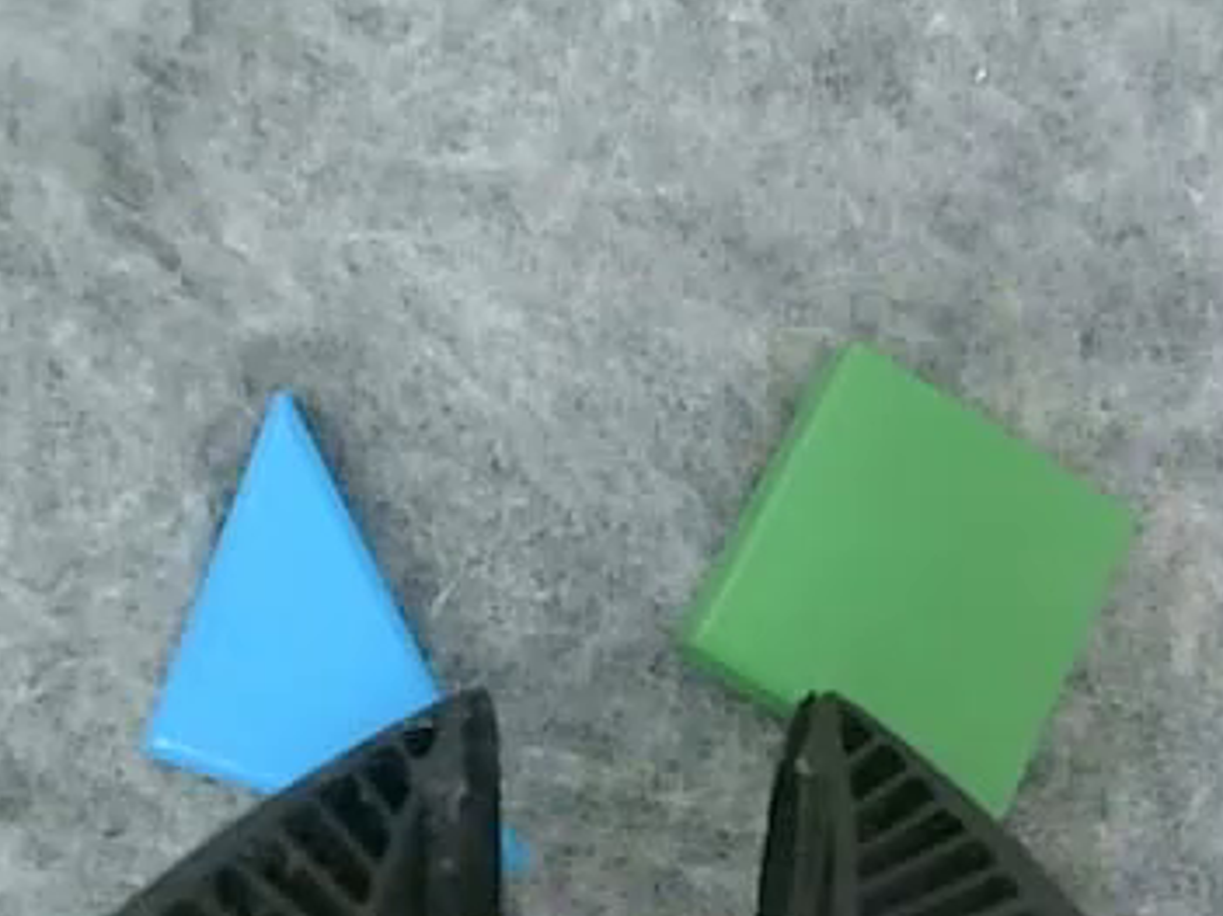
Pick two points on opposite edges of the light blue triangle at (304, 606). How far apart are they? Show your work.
Physical size ≈ 2.0 cm
Endpoints: (202, 568), (418, 648)
Size in pixels = √((418 - 202)² + (648 - 568)²) = 230 px
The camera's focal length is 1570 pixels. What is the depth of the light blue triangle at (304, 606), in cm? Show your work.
Depth = focal length · physical size / size in pixels = 1570 · 2.0 / 230 = 13.7 cm
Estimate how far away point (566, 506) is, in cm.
15.6
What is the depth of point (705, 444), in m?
0.160
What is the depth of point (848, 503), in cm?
15.3
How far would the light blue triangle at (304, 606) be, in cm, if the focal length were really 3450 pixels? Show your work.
Depth = focal length · physical size / size in pixels = 3450 · 2.0 / 230 = 30.0 cm
